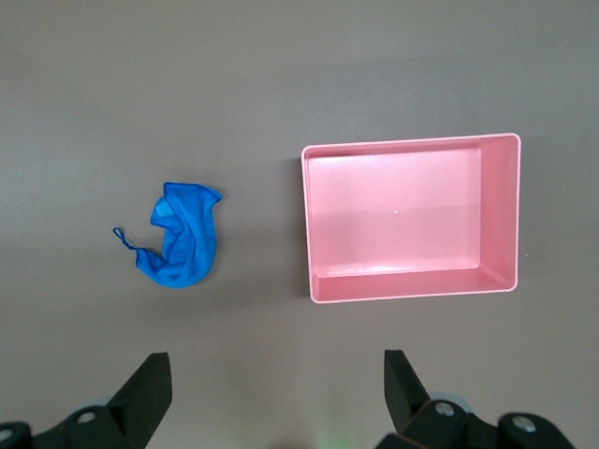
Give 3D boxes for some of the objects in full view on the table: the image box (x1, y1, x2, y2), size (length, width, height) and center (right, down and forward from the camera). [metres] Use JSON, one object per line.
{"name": "blue drawstring pouch", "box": [113, 182, 222, 288], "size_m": [0.189, 0.161, 0.029], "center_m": [-0.205, 0.016, 0.633]}
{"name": "pink plastic bin", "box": [301, 134, 520, 303], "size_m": [0.321, 0.244, 0.085], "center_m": [0.173, -0.013, 0.593]}

